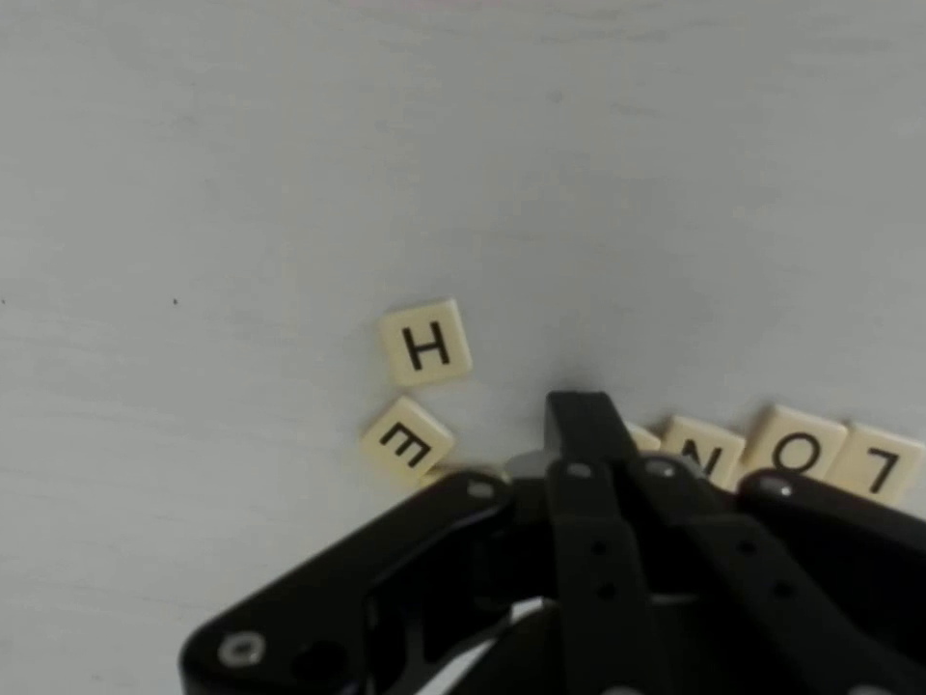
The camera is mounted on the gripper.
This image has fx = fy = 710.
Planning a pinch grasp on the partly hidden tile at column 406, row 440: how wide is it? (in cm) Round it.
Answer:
2
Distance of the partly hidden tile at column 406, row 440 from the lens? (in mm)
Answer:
181
